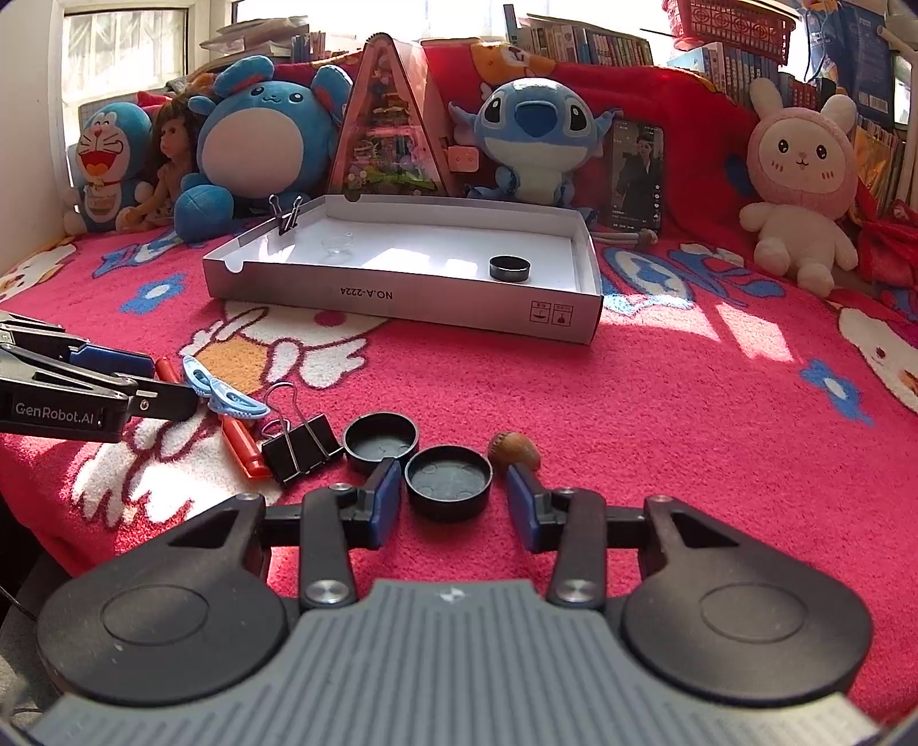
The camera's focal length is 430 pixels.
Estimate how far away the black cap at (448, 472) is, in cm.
16.8
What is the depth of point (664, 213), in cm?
50.7
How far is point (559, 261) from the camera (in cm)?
38.8
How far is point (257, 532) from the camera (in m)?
0.074
